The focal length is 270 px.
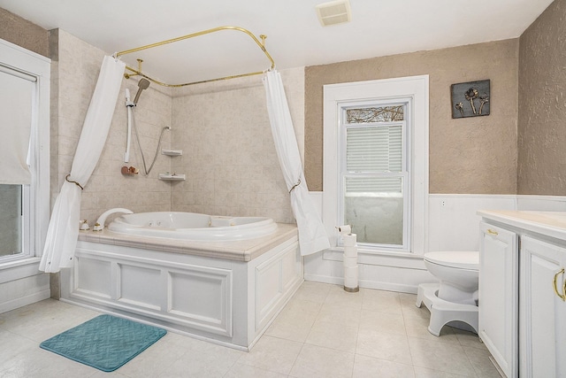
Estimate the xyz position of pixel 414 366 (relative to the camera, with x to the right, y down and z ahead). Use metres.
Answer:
(0.74, 0.99, 1.50)

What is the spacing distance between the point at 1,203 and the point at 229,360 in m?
2.19

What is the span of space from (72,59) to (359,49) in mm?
2559

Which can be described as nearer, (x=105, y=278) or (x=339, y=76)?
(x=105, y=278)

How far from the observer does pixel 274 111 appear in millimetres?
2426

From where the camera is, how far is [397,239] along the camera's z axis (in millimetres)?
2688

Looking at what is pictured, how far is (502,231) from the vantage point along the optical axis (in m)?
1.32

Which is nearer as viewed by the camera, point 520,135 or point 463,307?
point 463,307

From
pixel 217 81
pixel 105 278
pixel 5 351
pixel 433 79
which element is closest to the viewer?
pixel 5 351

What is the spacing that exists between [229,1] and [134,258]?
6.39 ft

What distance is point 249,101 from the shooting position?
3066 millimetres

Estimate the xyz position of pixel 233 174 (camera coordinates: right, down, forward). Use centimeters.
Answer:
(-59, -17, 314)

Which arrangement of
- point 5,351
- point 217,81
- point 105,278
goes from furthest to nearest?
point 217,81, point 105,278, point 5,351

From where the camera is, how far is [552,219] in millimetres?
1227

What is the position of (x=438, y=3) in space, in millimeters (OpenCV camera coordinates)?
(1098, -1308, 1888)

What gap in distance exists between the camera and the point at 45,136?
2.24 meters

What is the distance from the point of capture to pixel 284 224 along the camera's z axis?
282 centimetres

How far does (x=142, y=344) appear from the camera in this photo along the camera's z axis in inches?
65.2

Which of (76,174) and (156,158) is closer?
(76,174)

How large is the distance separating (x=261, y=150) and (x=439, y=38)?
1950mm

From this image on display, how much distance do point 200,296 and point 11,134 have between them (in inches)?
76.4

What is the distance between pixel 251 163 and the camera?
3061mm

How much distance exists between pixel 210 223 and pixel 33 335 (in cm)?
155
